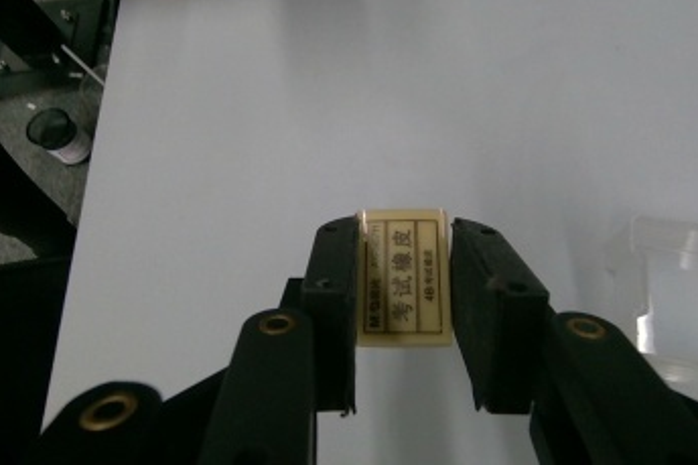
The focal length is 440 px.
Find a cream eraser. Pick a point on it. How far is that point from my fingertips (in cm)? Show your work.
Where the fingertips would meet: at (395, 246), depth ≈ 11.2 cm
Cream eraser: at (404, 279), depth ≈ 8.9 cm
Ahead = object depth - fingertip depth = 8.9 - 11.2 = -2.3 cm
Right of the fingertips ≈ 0.0 cm
Down from the fingertips ≈ 0.5 cm
Distance = sqrt(ahead^2 + right^2 + down^2) = sqrt((-2.3)^2 + 0.0^2 + 0.5^2) = 2.4 cm
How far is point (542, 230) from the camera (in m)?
0.16
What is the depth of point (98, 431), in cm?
5.2
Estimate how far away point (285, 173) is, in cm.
17.6
